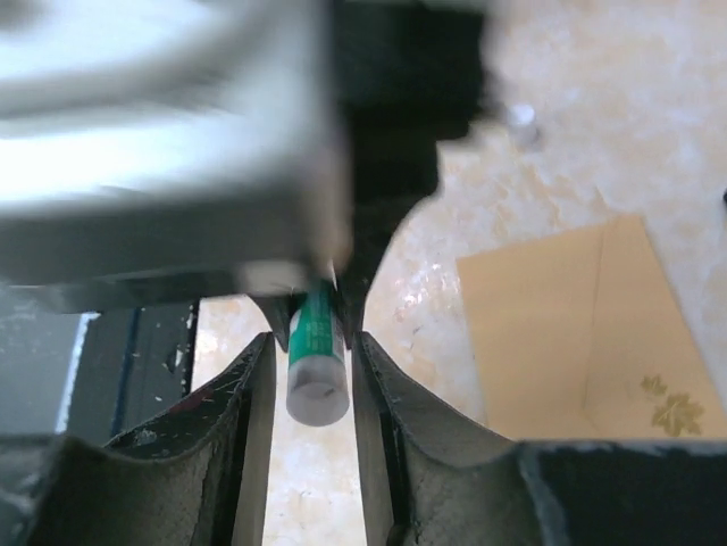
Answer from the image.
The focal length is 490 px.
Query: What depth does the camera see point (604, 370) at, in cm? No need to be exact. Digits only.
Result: 27
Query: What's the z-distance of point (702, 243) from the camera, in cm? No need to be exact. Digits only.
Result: 29
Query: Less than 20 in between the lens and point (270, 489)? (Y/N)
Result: Y.
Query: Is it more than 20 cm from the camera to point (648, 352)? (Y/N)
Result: Y.
